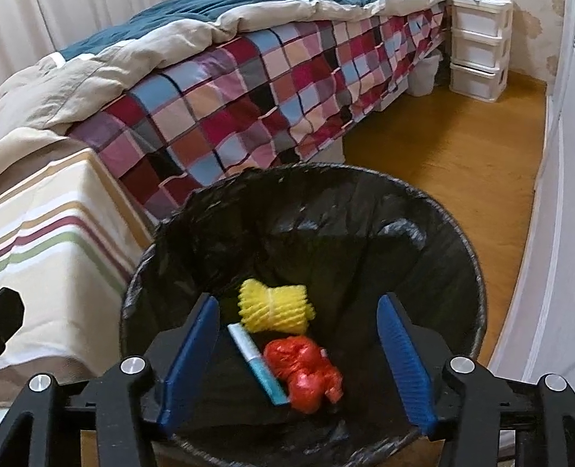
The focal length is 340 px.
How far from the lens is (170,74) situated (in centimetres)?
49.6

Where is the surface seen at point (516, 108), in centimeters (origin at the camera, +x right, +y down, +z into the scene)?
(114.6, -61.3, 130.6)

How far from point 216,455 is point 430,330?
5.94 inches

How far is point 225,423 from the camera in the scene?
0.739ft

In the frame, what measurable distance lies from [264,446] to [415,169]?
111.4cm

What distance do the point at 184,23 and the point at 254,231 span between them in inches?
16.62

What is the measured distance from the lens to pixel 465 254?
0.711 feet

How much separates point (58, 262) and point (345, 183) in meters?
0.25

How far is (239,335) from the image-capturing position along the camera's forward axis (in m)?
0.32

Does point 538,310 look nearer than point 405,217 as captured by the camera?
No

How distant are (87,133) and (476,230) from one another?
1015 mm

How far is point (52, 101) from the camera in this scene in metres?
0.38

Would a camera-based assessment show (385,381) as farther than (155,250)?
No

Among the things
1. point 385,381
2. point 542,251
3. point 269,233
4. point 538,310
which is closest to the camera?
point 385,381

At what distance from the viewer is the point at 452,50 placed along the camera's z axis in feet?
4.35

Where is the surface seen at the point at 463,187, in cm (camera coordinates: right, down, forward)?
(60.9, -15.4, 103.7)

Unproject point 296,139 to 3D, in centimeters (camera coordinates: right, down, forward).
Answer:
(2.0, -22.0, 76.9)

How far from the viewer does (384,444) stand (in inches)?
5.64

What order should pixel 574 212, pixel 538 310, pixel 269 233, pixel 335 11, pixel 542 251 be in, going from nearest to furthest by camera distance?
1. pixel 269 233
2. pixel 574 212
3. pixel 538 310
4. pixel 542 251
5. pixel 335 11

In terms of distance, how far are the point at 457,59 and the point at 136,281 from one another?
5.586 feet

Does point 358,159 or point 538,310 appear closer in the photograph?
point 538,310

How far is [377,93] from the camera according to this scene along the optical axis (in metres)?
1.00

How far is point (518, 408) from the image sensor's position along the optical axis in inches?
2.25
